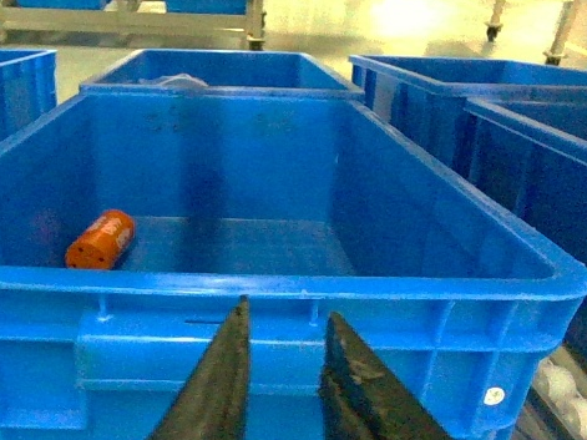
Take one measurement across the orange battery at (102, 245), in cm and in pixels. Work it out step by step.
Real span ≈ 4.2 cm
Edges: (86, 229), (116, 259)
Span in the image = √((116 - 86)² + (259 - 229)²) = 42 px
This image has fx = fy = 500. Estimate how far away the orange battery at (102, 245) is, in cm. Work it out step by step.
Depth = focal length × real span / span in the image = 500 × 4.2 / 42 = 50.0 cm
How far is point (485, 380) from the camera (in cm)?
21.4
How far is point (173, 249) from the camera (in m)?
0.562
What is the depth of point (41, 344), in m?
0.207
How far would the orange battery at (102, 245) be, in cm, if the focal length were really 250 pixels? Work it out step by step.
Depth = focal length × real span / span in the image = 250 × 4.2 / 42 = 25.0 cm
